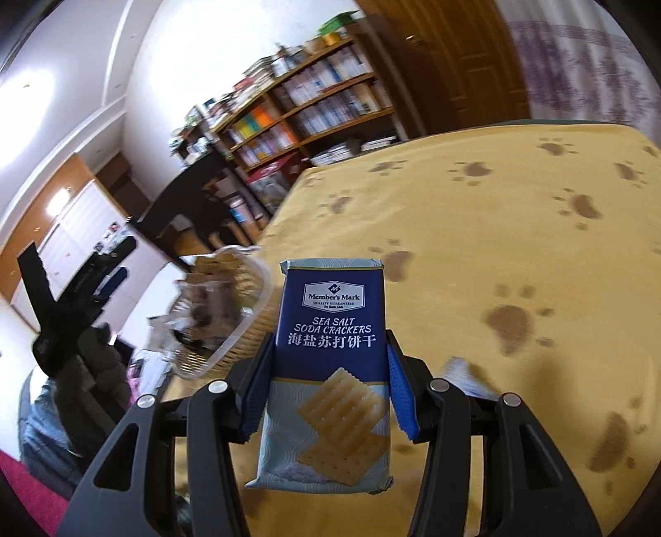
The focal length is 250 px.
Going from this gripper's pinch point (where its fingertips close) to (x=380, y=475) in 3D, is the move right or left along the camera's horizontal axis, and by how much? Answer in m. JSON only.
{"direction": "right", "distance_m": 0.018}

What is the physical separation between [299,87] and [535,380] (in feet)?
6.197

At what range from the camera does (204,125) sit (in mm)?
2237

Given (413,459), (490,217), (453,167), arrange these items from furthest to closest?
(453,167), (490,217), (413,459)

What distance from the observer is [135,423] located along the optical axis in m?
0.049

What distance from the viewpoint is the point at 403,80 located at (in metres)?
1.226

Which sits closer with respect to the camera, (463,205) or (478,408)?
(478,408)

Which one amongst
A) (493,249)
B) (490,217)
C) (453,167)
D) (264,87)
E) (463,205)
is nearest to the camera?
(493,249)

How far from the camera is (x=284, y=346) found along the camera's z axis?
108 mm

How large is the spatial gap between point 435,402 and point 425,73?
174.0 cm

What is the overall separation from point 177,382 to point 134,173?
5858 mm

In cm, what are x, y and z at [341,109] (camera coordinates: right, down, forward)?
(8.9, -108.6, 144.8)

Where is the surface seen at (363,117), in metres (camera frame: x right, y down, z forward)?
(0.224, -0.993, 1.409)

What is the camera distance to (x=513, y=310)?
0.557ft

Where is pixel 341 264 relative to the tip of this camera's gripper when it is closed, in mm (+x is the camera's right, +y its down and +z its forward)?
(5, -40, 5)

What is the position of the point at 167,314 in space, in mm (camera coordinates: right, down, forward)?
(-223, 59, 297)

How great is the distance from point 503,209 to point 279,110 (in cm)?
183.0

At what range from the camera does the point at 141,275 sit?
3.044 m

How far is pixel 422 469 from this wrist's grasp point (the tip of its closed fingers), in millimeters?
126

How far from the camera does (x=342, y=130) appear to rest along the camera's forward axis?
5.513ft

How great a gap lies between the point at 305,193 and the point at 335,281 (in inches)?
15.22

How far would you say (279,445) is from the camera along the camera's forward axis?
8.0 cm

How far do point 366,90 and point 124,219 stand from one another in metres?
3.677

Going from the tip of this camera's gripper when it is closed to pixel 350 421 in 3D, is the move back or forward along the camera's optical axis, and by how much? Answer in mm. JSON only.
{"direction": "back", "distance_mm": 43}

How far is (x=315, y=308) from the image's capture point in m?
0.120

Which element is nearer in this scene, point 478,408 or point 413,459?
point 478,408
